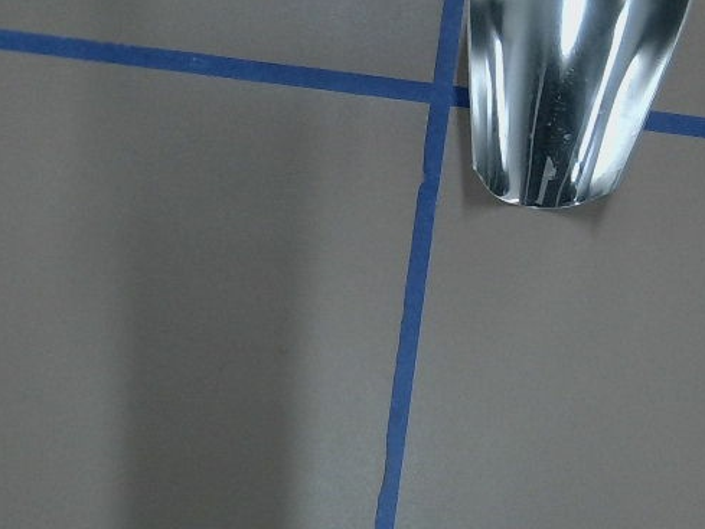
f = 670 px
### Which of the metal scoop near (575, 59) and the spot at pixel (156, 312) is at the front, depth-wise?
the metal scoop near (575, 59)

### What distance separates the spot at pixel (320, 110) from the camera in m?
0.332 m

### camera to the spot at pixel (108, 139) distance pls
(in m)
0.339 m

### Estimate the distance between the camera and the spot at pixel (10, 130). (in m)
0.342 m

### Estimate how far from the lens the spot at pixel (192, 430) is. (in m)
0.345 m

